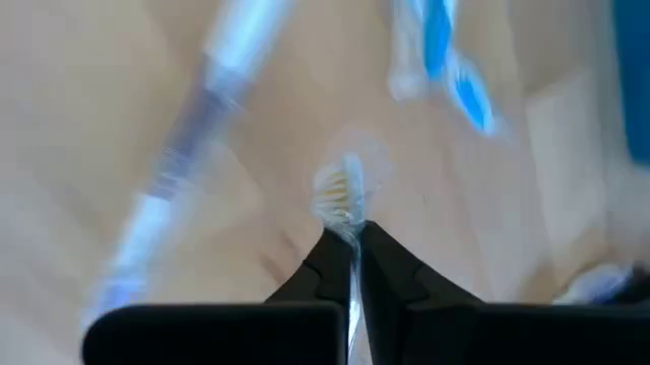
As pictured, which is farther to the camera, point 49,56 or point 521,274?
point 521,274

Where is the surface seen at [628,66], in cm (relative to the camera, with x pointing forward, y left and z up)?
(17.4, -16.1, 6.1)

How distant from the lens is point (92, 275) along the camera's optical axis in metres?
0.149

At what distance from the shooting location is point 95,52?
0.121 meters

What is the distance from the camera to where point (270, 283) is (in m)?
0.172

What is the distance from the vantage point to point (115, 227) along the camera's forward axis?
0.144 meters

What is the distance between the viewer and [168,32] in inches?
4.90

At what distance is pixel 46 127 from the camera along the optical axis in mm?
126

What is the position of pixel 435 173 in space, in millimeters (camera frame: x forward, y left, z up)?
(174, -58, 4)

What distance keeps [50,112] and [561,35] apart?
231 millimetres

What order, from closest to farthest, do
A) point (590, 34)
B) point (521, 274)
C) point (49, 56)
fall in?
point (49, 56) → point (590, 34) → point (521, 274)

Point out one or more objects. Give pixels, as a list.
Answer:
- pale toothbrush (340, 195)

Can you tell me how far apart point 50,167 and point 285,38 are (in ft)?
0.354

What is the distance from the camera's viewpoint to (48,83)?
0.121 meters

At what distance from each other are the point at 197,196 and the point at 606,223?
25.6cm

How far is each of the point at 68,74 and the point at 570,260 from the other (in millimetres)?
295

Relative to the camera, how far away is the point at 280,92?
141 mm

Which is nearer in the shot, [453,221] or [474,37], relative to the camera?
[474,37]
